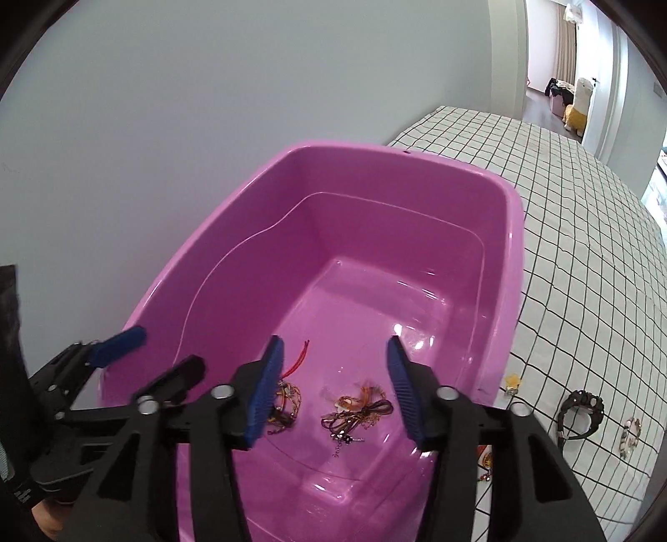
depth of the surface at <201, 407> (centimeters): 7
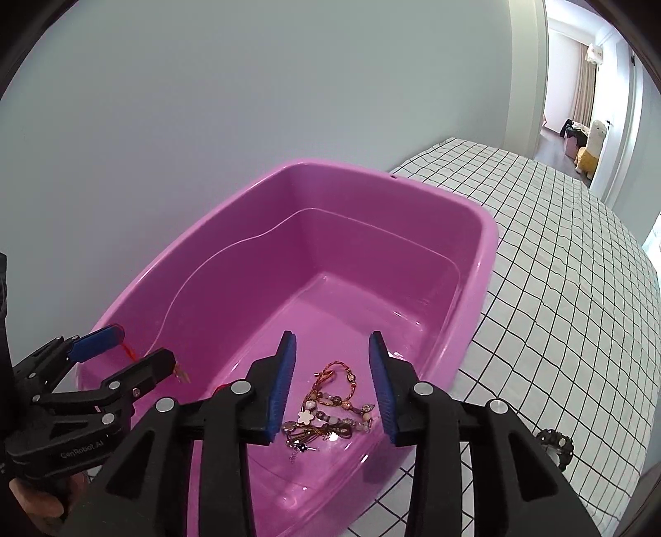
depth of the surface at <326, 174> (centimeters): 27
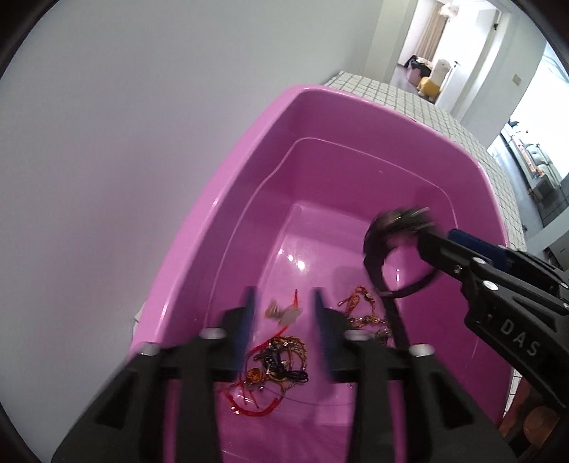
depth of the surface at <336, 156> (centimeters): 25
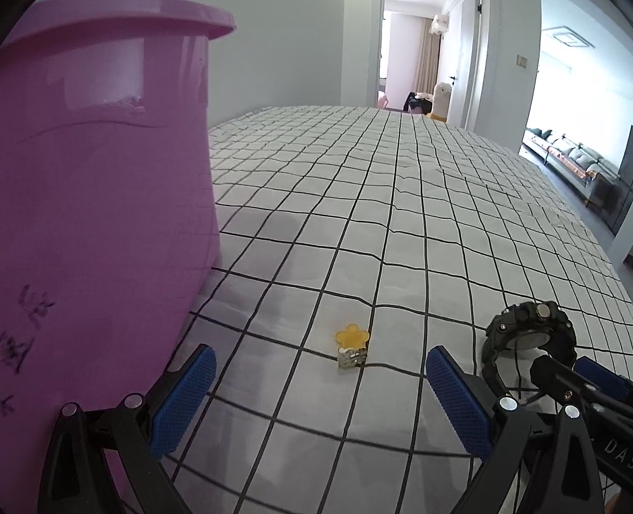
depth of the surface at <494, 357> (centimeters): 12
